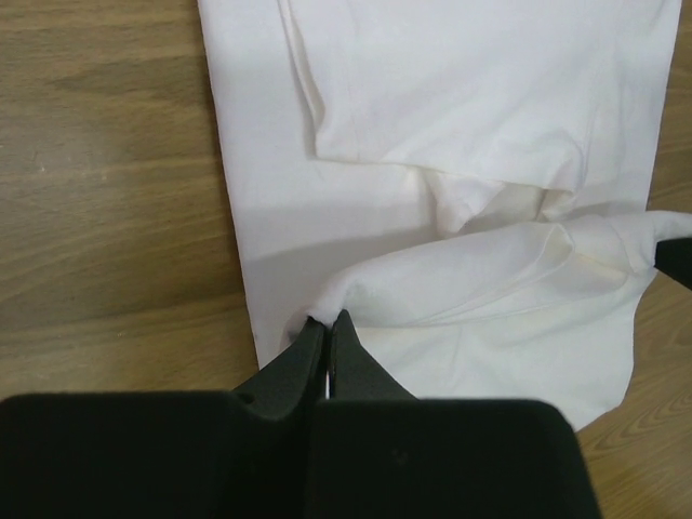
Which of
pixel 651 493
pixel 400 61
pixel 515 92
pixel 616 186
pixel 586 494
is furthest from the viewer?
pixel 651 493

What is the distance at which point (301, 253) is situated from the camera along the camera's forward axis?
0.19 meters

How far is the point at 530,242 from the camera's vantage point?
0.20 metres

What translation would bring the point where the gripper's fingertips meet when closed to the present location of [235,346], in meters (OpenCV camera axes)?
(-0.044, 0.017, 0.038)

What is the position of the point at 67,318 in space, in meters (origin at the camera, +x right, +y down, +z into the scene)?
(-0.106, 0.020, 0.157)

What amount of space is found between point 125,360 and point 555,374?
24.2 cm

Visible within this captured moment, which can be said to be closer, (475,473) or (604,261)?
(475,473)

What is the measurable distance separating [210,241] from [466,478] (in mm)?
158

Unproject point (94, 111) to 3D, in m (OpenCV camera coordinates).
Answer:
(-0.088, -0.053, 0.144)

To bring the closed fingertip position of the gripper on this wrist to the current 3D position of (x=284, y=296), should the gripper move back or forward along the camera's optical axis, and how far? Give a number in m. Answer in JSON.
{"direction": "forward", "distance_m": 0.039}

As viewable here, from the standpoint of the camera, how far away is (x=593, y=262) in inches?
8.62

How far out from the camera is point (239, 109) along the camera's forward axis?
16.2cm

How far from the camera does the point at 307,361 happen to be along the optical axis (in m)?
0.10

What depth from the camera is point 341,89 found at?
17.1 cm

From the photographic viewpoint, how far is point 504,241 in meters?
0.20

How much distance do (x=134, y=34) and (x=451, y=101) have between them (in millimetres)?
128

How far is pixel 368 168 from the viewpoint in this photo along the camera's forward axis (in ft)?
0.61

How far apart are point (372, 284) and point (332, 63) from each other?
0.09m

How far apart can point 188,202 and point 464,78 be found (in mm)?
131

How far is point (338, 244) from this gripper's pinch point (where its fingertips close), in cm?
5.1

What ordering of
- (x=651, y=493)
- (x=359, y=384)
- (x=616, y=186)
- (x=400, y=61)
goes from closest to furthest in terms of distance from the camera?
(x=359, y=384)
(x=400, y=61)
(x=616, y=186)
(x=651, y=493)

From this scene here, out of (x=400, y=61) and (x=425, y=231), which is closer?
(x=400, y=61)

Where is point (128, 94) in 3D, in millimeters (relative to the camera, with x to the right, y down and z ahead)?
(-77, -60, 147)

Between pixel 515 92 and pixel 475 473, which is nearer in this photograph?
pixel 475 473

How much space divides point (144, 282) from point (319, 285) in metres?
0.07

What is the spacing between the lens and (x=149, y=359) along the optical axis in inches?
6.82

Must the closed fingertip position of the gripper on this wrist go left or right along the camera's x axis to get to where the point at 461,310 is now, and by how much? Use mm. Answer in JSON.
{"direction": "right", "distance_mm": 60}
